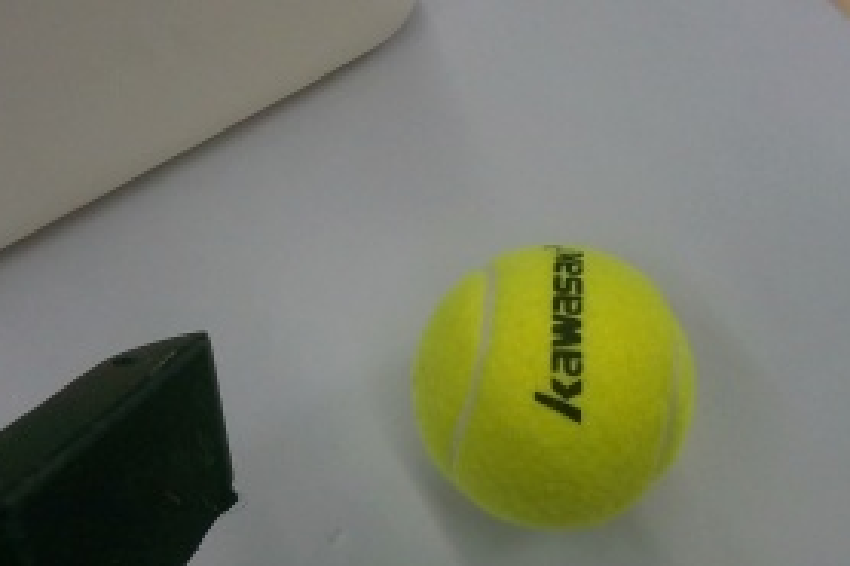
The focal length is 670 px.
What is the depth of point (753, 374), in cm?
20.0
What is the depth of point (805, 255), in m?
0.21
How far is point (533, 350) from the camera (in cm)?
13.4
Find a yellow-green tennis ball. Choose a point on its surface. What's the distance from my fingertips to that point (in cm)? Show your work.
Where the fingertips would meet: pixel (559, 405), depth ≈ 11.2 cm
Yellow-green tennis ball: pixel (554, 377), depth ≈ 13.2 cm
Ahead = object depth − fingertip depth = 13.2 − 11.2 = 2.0 cm
Right of the fingertips ≈ 0.1 cm
Down from the fingertips ≈ -0.4 cm
Total distance = √(ahead² + right² + down²) = √(2.0² + 0.1² + (-0.4)²) = 2.0 cm
